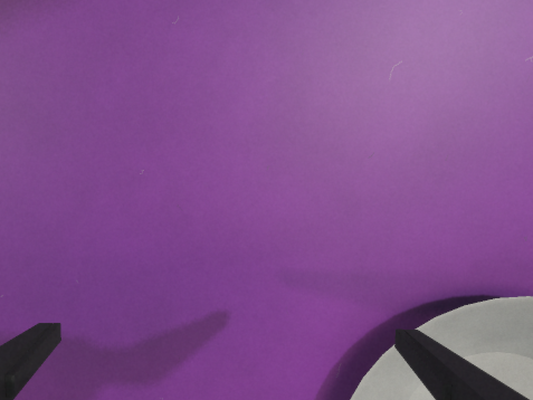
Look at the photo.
how far is the spot at pixel (x=348, y=251) off the gripper centerline, left or right, in m? Right 0.065 m.
In the direction the gripper is pointing, how far off is the spot at pixel (x=348, y=251), in m? 0.092 m.
Would the gripper still be short of the spot at pixel (x=298, y=292) after advancing 0.046 m in the direction it points? Yes.
